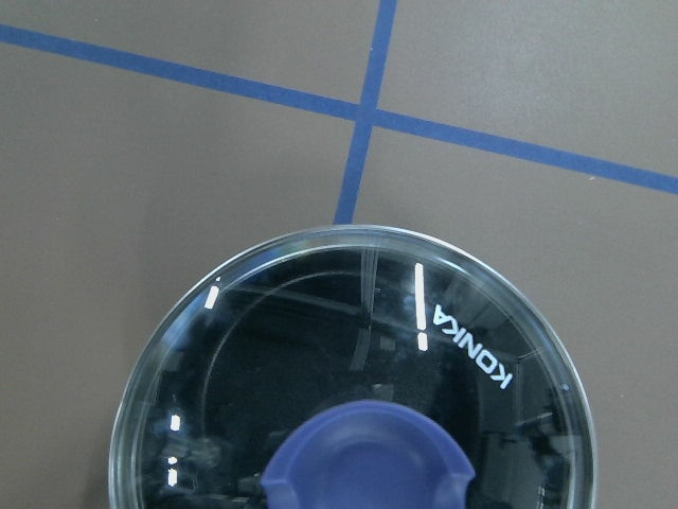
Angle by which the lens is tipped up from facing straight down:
5°
